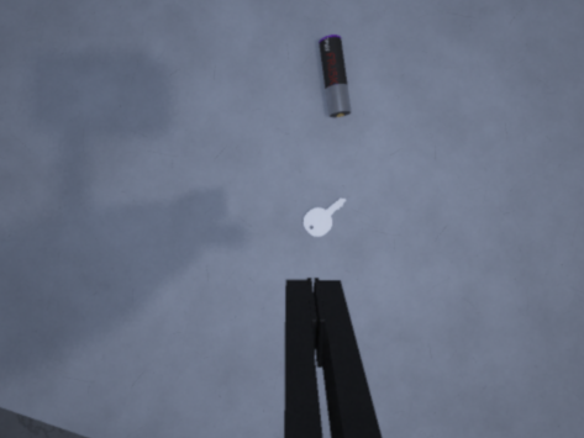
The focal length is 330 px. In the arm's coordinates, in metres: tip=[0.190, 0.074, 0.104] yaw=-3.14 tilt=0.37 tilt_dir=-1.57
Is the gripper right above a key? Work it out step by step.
Key: pixel (321, 219)
Spot straight below the gripper: (294, 239)
Offset right in the image ≈ 0.025 m
Offset up in the image ≈ 0.020 m
Image right, in the arm's axes = (cos(yaw), sin(yaw)) = (cos(-3.14), sin(-3.14)) = (-1.000, -0.002)
Image up, in the arm's axes = (-sin(yaw), cos(yaw)) = (0.002, -1.000)
Move = offset right · image right + offset up · image up = 0.025 · (-1.000, -0.002) + 0.020 · (0.002, -1.000) = (-0.025, -0.020) m
Target = tip + move = (0.190, 0.074) + (-0.025, -0.020) = (0.165, 0.054) m
Length of the move = √((-0.025)² + (-0.020)²) = 0.032 m
Lined up (within 0.02 m)? 0.032 ≥ 0.02, so no
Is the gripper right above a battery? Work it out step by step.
Battery: pixel (335, 75)
Spot straight below the gripper: (294, 239)
Offset right in the image ≈ 0.033 m
Offset up in the image ≈ 0.149 m
Image right, in the arm's axes = (cos(yaw), sin(yaw)) = (cos(-3.14), sin(-3.14)) = (-1.000, -0.002)
Image up, in the arm's axes = (-sin(yaw), cos(yaw)) = (0.002, -1.000)
Move = offset right · image right + offset up · image up = 0.033 · (-1.000, -0.002) + 0.149 · (0.002, -1.000) = (-0.033, -0.149) m
Target = tip + move = (0.190, 0.074) + (-0.033, -0.149) = (0.157, -0.075) m
Length of the move = √((-0.033)² + (-0.149)²) = 0.153 m
Lined up (within 0.02 m)? 0.153 ≥ 0.02, so no
